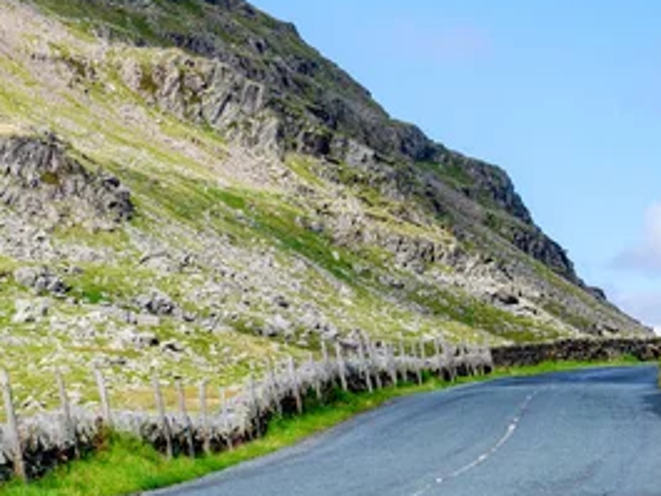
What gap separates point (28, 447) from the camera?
27.2 metres

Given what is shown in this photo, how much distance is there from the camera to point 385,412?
4958 cm

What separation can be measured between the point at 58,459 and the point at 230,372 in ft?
118

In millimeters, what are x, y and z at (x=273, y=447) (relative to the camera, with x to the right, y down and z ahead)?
(-1890, 6448, 38756)

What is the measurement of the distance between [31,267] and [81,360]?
16.9 meters

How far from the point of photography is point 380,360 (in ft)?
210

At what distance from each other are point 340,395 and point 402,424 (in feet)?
41.0

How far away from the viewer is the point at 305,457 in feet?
111

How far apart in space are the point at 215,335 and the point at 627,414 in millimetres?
36834

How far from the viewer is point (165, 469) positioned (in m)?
31.0

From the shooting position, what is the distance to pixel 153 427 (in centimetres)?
3337

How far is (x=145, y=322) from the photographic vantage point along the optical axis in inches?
2803

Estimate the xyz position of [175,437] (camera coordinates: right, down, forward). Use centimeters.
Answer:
(-455, 555, 3484)

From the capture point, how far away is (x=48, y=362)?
58.6 m

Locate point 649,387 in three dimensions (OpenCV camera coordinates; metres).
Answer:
(14.49, 6.33, 55.76)

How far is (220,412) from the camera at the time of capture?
39.7m

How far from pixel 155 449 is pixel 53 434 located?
17.2 ft

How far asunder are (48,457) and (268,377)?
56.6 ft
